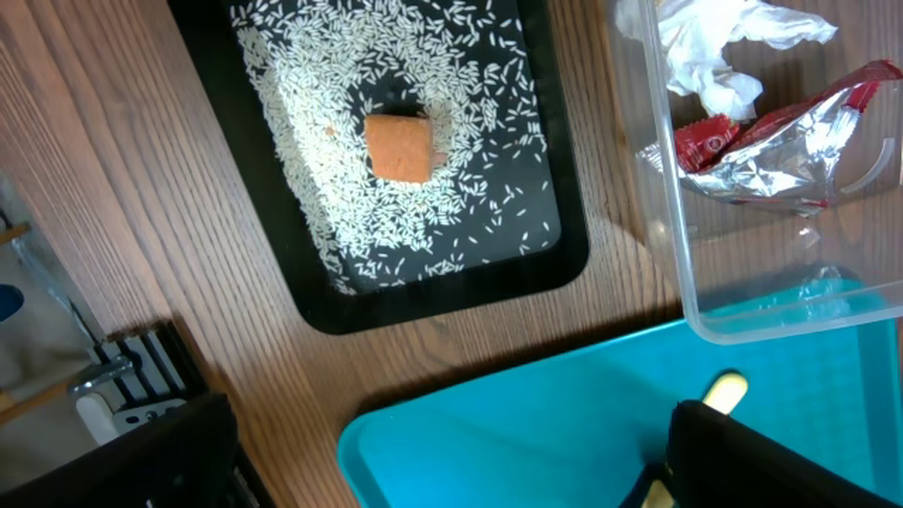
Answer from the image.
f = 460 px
Question: so is the black tray at pixel (336, 312) left of the tool tip or what
A: Yes B: No
Answer: A

Question: What's the horizontal offset of the orange cube at pixel (400, 134) from the tool tip in this view?
A: left 3.0 centimetres B: right 3.0 centimetres
Answer: A

Question: How much up-down offset separates the orange cube at pixel (400, 134) from the TCP's approach line in the tool frame?
Answer: Up 1.8 centimetres

